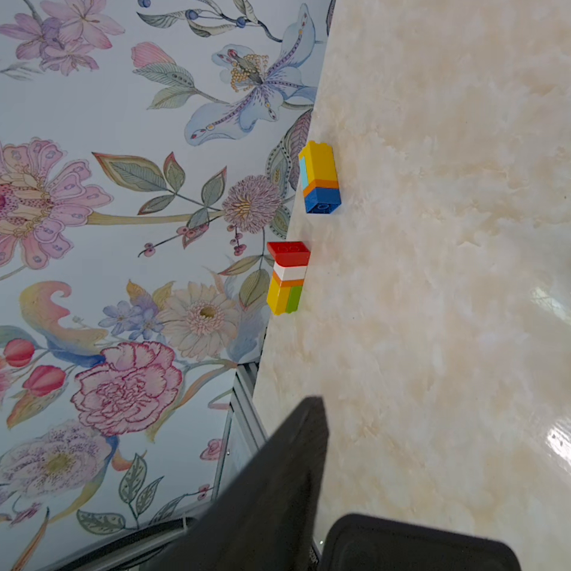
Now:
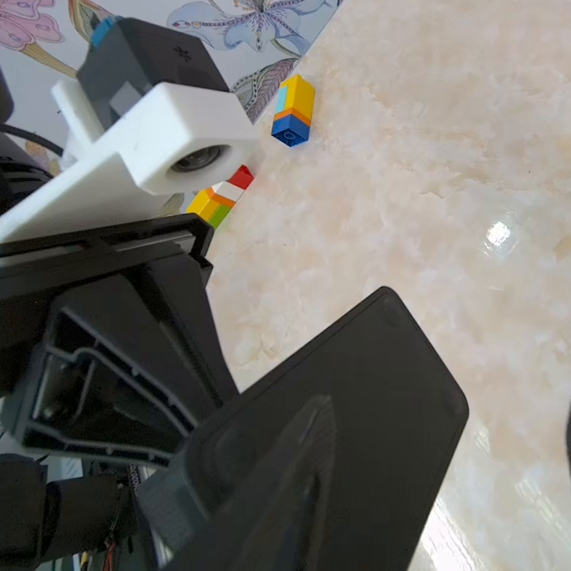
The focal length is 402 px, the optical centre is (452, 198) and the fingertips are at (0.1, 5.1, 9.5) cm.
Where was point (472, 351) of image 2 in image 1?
[556, 425]
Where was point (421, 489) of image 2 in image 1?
out of view
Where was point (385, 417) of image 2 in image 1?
out of view
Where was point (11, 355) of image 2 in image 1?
out of view
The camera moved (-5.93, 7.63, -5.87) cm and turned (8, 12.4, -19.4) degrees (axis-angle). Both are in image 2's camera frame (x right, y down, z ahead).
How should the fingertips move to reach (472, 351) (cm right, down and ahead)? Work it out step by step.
Same point in image 1: (556, 425)
Lens distortion: small
Corrected for the turn = (556, 425) rotated by (-8, -12.4, 19.4) degrees = (377, 511)
Shift in y = 511 - 351 = 160 px
Pixels from centre = 511 - 198 = 313 px
Depth = (focal length * move down - pixels from centre * move ahead) / shift = (402 * 7.63 - 313 * (-5.87)) / 160 = (3067.26 - (-1837.31)) / 160 = 4904.57 / 160 = 30.7 cm
Right of the camera ~ 1.5 cm
Down from the camera ~ 10.9 cm
From the fingertips = (right, down, depth) - fingertips = (1.5, 10.9, 30.7) - (0.1, 5.1, 9.5) = (1.4, 5.8, 21.2) cm
Is that point where the fingertips would close? no
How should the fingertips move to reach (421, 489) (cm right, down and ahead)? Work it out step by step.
Same point in image 1: out of view, so can't triangulate
Depth by eye ~ 13.6 cm
Right of the camera ~ -1.0 cm
Down from the camera ~ 9.2 cm
From the fingertips = (right, down, depth) - fingertips = (-1.0, 9.2, 13.6) - (0.1, 5.1, 9.5) = (-1.1, 4.1, 4.1) cm
Is that point where the fingertips would close? no
